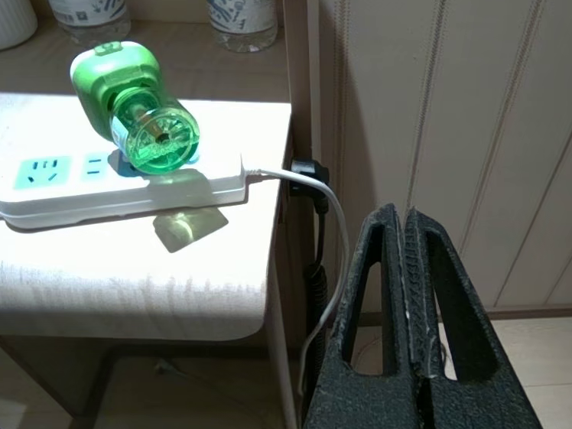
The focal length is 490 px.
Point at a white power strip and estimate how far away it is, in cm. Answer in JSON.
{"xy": [60, 190], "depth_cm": 32.9}
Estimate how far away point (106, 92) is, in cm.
28.8
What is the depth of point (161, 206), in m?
0.347
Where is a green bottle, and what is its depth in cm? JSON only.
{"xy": [138, 118], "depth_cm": 28.9}
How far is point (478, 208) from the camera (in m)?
0.848
